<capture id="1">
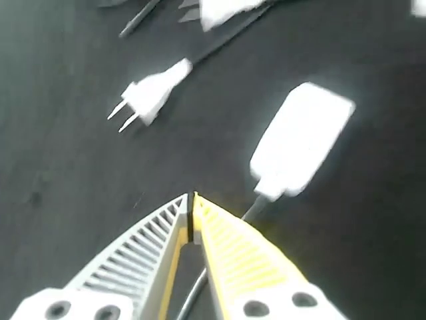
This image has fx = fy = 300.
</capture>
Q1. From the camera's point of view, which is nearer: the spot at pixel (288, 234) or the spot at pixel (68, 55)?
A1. Going with the spot at pixel (288, 234).

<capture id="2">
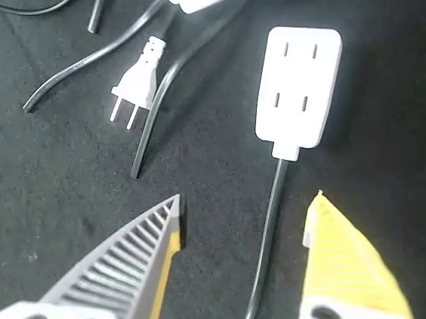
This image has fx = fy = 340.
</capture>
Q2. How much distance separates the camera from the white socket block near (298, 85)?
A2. I'd say 15.1 centimeters.

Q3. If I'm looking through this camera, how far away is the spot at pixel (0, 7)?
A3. About 24.0 centimeters from the camera.

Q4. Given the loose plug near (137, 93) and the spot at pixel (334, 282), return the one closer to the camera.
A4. The spot at pixel (334, 282) is the nearer one.

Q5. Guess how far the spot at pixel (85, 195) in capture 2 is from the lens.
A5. 21.0 centimeters or so.

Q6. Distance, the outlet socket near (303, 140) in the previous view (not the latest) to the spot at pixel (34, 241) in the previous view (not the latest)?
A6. They're about 16.6 centimeters apart.

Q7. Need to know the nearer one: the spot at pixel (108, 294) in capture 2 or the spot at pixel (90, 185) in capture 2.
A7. The spot at pixel (108, 294) in capture 2.

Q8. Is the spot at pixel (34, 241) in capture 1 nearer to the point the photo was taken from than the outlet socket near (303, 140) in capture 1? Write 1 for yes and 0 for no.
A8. 0

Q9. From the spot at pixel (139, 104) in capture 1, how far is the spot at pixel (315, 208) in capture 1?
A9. approx 11.7 centimeters

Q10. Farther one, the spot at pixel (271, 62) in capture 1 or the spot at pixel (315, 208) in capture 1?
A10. It would be the spot at pixel (271, 62) in capture 1.

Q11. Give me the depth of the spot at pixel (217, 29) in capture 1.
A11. 20.5 centimeters or so.

